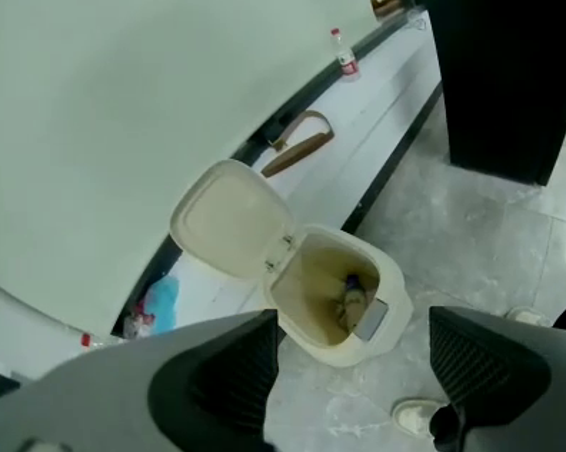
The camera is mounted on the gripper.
Input: I need to know if the bin at pixel (x=336, y=302) is closer than 0.43 meters to the camera.
Output: no
Input: Could you work out the distance between the bin at pixel (x=336, y=302) and the spot at (x=175, y=252), in meters?
Output: 0.582
Input: how far away is the spot at (x=520, y=292) from the spot at (x=372, y=342)
Report lengths in meters.
Output: 0.546
Input: Is it the case that the spot at (x=246, y=126) lies farther from the camera than the spot at (x=372, y=342)?
Output: yes
